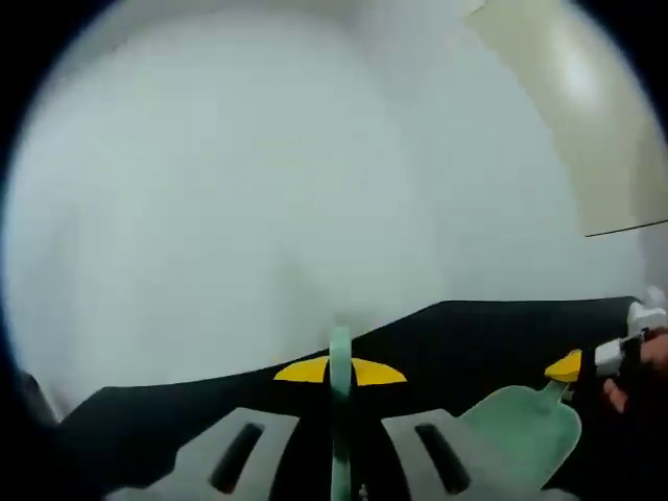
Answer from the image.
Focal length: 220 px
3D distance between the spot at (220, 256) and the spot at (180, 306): 166 mm
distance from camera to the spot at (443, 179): 655 mm
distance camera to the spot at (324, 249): 584 mm
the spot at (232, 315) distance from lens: 472 mm
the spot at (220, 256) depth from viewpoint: 474 mm
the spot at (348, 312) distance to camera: 597 mm
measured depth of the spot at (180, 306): 419 mm
